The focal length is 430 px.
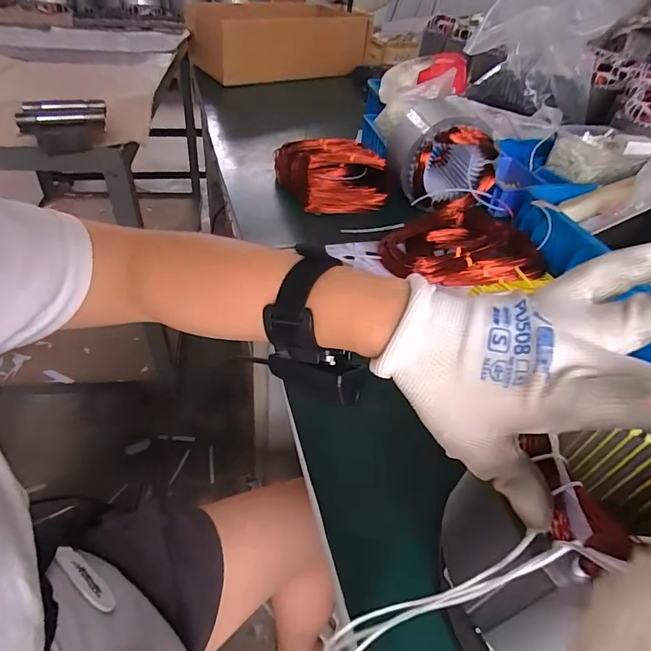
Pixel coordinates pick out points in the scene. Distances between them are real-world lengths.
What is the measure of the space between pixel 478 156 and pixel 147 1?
5.404 feet

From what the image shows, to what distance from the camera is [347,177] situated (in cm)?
80.2

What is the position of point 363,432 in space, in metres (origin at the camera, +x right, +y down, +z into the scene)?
(0.038, 0.111, 0.446)

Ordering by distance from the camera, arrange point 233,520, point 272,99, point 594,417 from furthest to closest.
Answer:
point 272,99
point 233,520
point 594,417

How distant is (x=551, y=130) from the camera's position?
79.7 cm

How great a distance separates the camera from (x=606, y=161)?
0.76 metres

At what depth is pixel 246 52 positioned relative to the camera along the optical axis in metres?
1.26

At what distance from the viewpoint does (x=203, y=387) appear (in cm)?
130.1

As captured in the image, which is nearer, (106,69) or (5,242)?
(5,242)

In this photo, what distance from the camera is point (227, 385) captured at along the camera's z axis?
130.5 centimetres

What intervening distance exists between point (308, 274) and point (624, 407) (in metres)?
0.17

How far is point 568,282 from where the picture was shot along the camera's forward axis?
0.22 metres

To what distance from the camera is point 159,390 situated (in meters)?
1.28

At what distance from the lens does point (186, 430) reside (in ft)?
4.12

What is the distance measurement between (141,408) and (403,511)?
1.04 meters

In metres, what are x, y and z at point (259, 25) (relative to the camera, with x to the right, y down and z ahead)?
(-0.194, -0.865, 1.222)

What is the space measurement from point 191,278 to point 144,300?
4.6 centimetres

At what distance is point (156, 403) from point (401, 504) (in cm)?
102.9

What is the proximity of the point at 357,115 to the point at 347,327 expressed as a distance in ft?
4.83

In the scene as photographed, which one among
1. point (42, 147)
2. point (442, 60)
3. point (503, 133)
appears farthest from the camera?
point (442, 60)

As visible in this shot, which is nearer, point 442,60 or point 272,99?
point 442,60

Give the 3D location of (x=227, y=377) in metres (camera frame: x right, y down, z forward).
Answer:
(-0.308, 0.164, 1.312)

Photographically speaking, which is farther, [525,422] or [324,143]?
[324,143]
